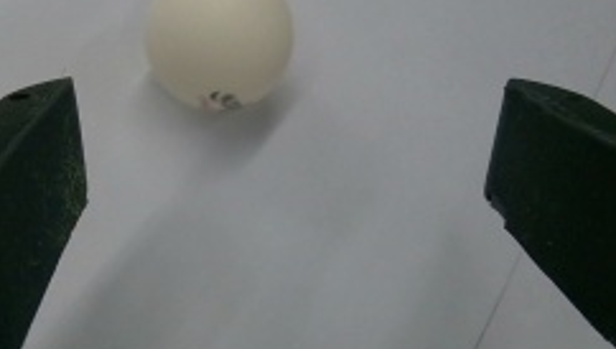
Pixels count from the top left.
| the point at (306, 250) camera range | 147 millimetres. |
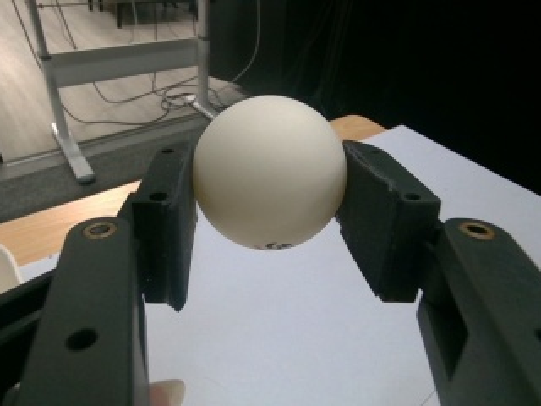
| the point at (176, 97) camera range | 2286 millimetres. |
